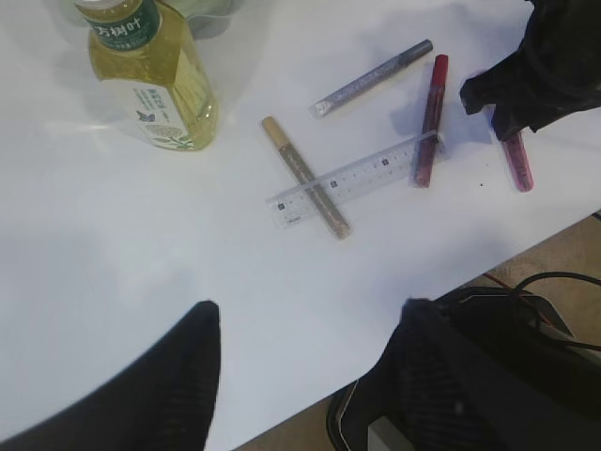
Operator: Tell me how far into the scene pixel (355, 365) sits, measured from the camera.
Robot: 38.0 cm
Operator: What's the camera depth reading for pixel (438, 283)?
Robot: 39.6 cm
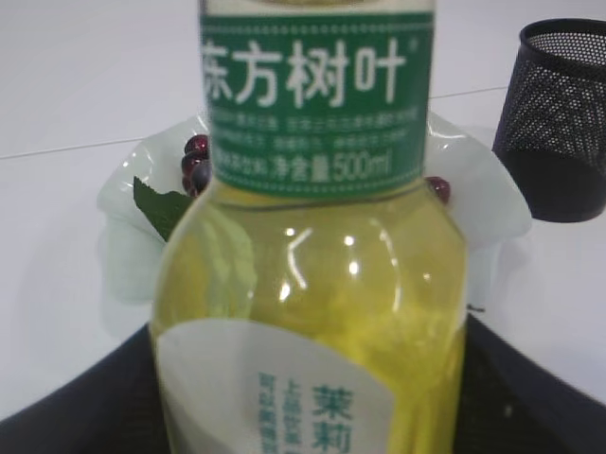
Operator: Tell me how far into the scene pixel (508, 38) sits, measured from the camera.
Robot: 57.0 cm
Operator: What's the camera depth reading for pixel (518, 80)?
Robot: 28.1 cm
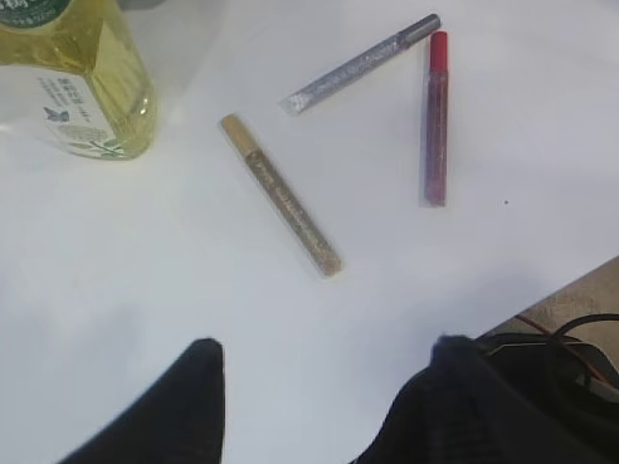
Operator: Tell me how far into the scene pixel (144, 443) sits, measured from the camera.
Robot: 8.2 cm
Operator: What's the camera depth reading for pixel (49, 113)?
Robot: 34.8 cm
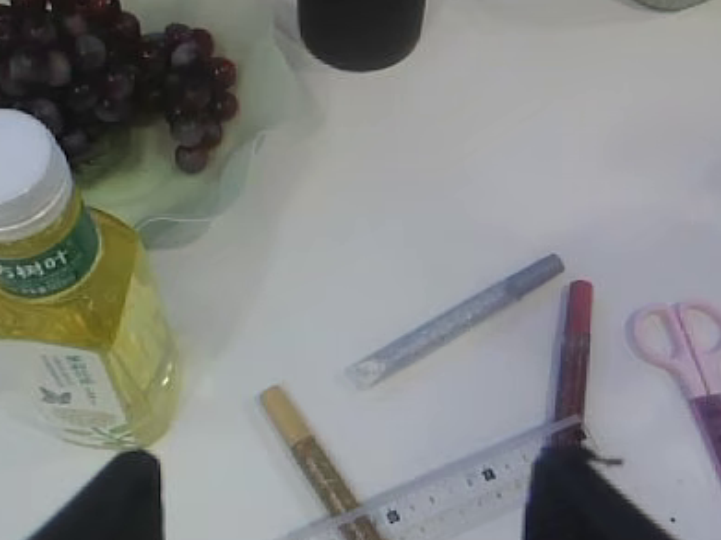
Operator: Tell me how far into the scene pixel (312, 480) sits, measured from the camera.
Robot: 43.7 cm
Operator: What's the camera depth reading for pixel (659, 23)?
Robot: 59.2 cm
